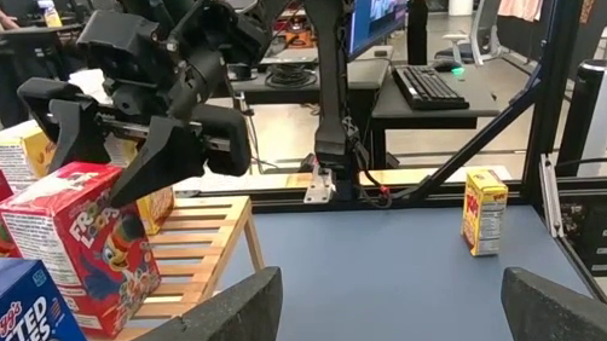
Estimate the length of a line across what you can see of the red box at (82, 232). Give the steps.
True size ≈ 12.2 cm
Endpoints: (50, 174), (128, 315)
Size in the image = sqrt((128 - 50)^2 + (315 - 174)^2) = 161 px
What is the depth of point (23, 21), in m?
3.386
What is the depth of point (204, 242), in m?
0.418
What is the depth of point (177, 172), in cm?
32.0
